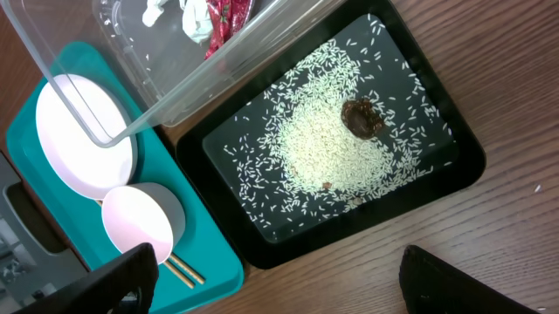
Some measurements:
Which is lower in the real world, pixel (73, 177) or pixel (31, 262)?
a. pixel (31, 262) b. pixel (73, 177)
b
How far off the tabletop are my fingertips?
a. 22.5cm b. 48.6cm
a
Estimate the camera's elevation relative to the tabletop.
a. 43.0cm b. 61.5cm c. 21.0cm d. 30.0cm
d
